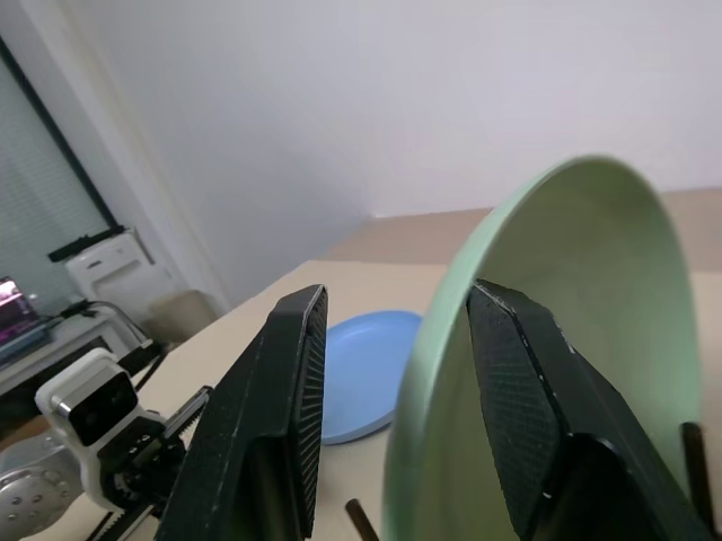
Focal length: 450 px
The camera is separated from pixel column 309, row 327 by 0.079 meters.
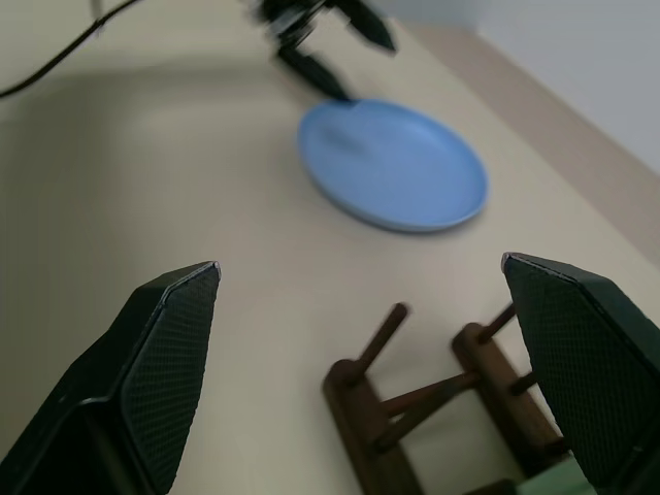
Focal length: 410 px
The camera is separated from pixel column 460, row 331 by 0.291 meters.
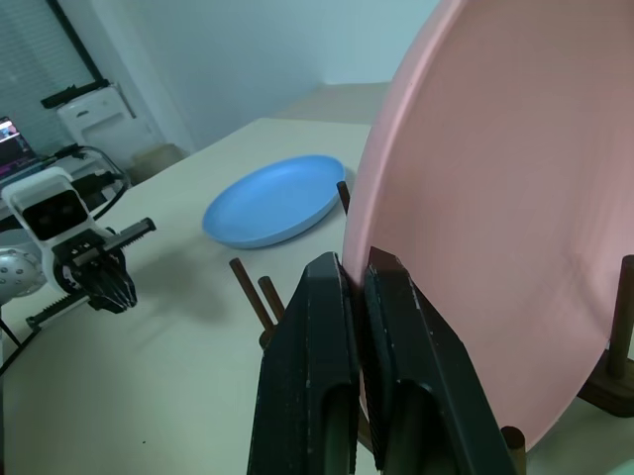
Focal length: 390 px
The camera is separated from pixel column 575, row 345 by 0.179 meters.
